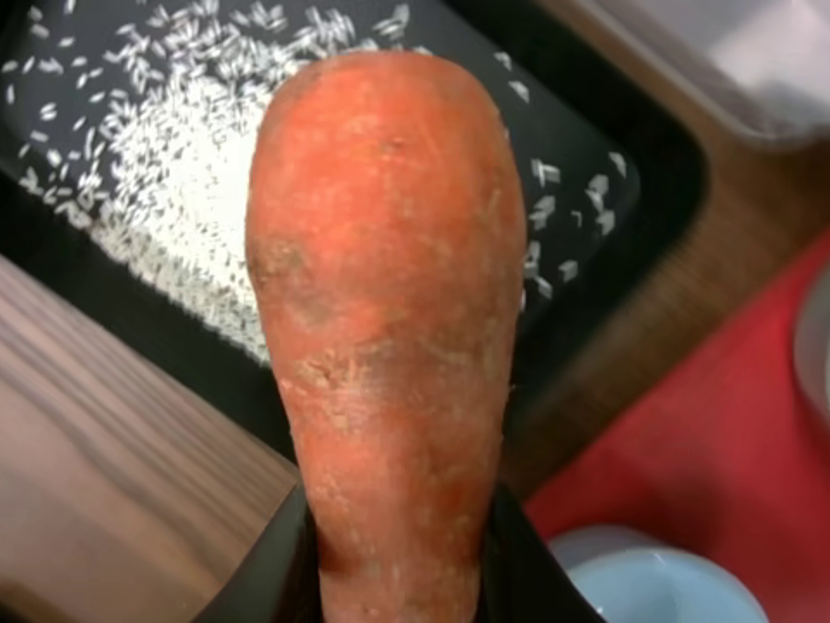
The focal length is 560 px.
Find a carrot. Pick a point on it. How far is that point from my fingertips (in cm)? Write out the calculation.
Where the fingertips would meet: at (400, 511), depth ≈ 9.5 cm
Carrot: at (388, 208), depth ≈ 6.9 cm
Ahead = object depth - fingertip depth = 6.9 - 9.5 = -2.6 cm
Right of the fingertips ≈ -0.1 cm
Down from the fingertips ≈ -4.7 cm
Straight-line distance = sqrt(ahead^2 + right^2 + down^2) = sqrt((-2.6)^2 + (-0.1)^2 + (-4.7)^2) = 5.4 cm
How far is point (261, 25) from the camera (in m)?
0.220
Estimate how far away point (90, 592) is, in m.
0.299
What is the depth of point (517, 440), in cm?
25.9
